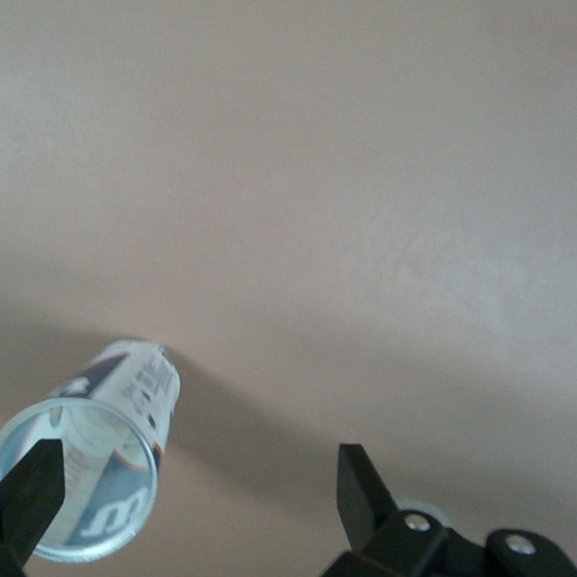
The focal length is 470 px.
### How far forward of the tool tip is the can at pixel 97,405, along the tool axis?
3.0 in

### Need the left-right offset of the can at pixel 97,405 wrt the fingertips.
2.3 in left

